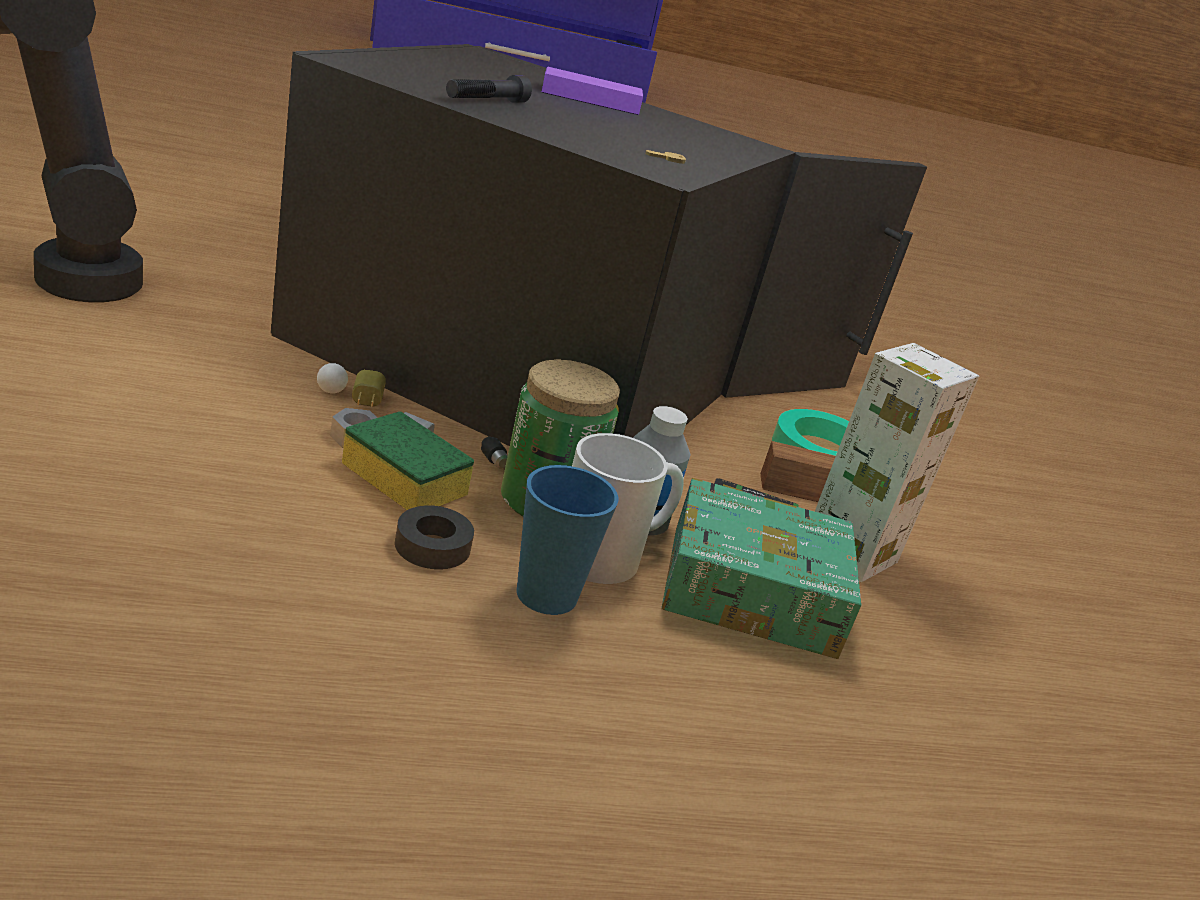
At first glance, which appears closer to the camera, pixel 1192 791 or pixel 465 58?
pixel 1192 791

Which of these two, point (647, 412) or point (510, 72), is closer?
point (647, 412)

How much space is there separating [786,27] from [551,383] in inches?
128.45

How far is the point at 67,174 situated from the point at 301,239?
22.7cm

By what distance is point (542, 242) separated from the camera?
3.028 feet

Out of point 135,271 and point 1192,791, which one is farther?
point 135,271

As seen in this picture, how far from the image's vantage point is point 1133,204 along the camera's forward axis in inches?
121.22

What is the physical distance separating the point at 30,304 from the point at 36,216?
0.823ft

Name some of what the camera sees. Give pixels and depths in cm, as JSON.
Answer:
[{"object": "ball", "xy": [332, 378], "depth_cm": 101.1}, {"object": "cup", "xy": [561, 535], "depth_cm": 76.0}]

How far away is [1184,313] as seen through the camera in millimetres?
2075

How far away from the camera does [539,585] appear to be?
0.790 meters

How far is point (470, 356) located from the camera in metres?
1.001

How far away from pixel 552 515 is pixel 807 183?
551 mm

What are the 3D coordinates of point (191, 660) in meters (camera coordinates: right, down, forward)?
(-0.265, 0.137, 0.681)

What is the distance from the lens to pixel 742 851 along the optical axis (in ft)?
2.118

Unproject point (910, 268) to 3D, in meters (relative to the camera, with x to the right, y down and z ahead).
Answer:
(0.565, -0.330, 1.911)

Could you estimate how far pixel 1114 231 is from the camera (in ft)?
8.702

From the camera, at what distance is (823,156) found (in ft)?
3.645
